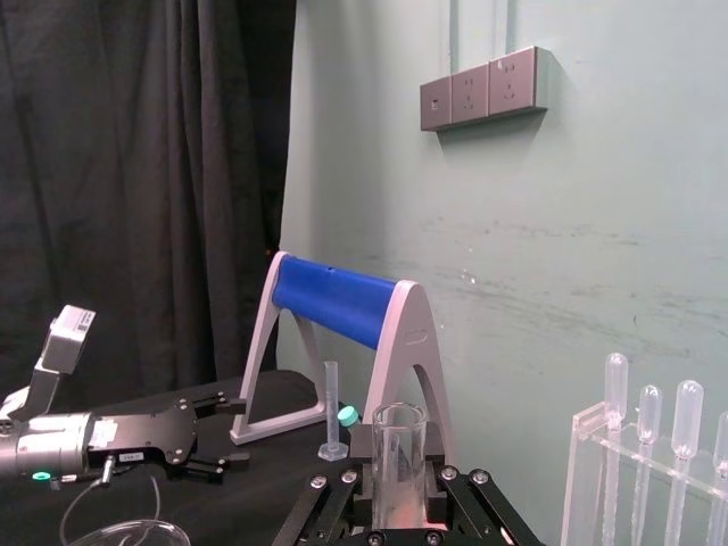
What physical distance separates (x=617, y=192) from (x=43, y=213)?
4.031 feet

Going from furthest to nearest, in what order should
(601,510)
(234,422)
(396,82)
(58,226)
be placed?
(58,226) > (396,82) > (234,422) > (601,510)

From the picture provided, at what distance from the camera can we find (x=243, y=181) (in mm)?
989

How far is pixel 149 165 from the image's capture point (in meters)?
1.124

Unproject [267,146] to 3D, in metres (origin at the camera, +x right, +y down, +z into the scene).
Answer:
(-0.275, -0.368, 1.225)

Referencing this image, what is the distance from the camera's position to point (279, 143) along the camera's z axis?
125.2 centimetres

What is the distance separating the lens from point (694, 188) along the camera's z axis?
0.539 meters

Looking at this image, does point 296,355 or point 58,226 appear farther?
point 296,355

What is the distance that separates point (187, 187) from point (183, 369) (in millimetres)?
452

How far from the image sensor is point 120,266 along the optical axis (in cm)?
116.9

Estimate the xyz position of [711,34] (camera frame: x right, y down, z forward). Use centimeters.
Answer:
(39.5, -28.3, 51.3)

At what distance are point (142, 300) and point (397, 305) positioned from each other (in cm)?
98.5

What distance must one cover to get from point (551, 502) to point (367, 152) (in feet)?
2.717

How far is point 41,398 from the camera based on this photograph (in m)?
0.378

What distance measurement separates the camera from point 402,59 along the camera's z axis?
0.953 meters

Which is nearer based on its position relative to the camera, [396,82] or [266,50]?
[396,82]

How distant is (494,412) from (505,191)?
0.408m

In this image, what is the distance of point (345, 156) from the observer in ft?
3.864

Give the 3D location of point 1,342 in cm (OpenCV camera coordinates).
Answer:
(-90.7, 15.5, 109.8)

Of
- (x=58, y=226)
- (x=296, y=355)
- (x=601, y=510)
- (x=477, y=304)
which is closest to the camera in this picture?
(x=601, y=510)

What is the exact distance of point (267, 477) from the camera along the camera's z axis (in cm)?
56.9

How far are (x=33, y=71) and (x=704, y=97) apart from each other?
1.298 meters

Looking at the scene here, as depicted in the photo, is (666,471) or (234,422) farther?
(234,422)
